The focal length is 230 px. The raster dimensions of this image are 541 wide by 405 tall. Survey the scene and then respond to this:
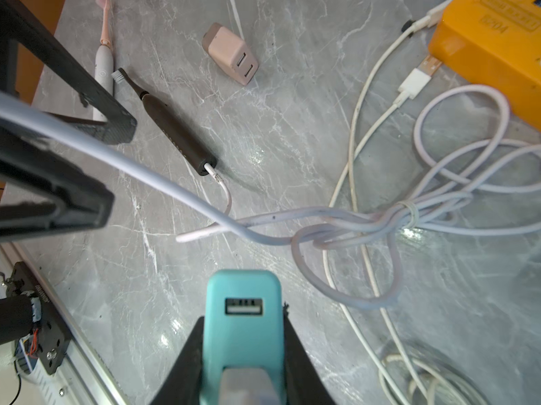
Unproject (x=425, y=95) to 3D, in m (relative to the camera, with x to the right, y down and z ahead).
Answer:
(0.119, -0.078, 0.192)

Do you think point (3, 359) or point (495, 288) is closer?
point (495, 288)

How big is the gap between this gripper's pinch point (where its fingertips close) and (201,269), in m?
0.16

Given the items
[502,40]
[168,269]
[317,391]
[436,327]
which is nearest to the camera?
[317,391]

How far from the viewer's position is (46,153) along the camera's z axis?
5.9cm

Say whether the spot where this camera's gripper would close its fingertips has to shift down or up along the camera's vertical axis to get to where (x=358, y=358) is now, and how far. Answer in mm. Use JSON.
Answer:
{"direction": "down", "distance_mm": 66}

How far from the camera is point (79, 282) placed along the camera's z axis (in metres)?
0.31

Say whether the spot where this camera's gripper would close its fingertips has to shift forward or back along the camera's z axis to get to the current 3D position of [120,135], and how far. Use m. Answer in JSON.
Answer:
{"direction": "forward", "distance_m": 0.029}

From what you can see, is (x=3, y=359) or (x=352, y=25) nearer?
(x=352, y=25)

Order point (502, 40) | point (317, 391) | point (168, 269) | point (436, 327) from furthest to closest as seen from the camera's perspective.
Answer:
point (168, 269), point (436, 327), point (502, 40), point (317, 391)

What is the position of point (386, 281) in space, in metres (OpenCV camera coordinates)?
(0.088, 0.057, 0.190)

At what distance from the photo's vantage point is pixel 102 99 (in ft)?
0.36

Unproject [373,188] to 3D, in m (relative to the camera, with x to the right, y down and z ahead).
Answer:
(0.082, -0.011, 0.198)

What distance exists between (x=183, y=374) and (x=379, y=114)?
0.696ft

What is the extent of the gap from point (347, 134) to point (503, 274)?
136 millimetres

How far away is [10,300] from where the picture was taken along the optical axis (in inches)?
12.13

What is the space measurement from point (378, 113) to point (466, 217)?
9.5cm

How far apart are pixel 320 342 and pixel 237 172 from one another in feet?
0.54

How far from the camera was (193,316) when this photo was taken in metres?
0.24

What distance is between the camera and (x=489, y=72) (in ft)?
0.55

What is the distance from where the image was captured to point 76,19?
0.37 meters

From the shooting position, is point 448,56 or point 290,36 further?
point 290,36

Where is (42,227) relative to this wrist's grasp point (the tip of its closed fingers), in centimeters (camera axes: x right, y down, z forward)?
(-6.3, -4.1, -3.0)

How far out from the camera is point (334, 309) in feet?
0.66

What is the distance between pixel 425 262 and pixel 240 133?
7.52 inches

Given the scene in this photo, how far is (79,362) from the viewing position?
0.30 meters

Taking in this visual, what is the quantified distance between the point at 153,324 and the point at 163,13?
1.271 ft
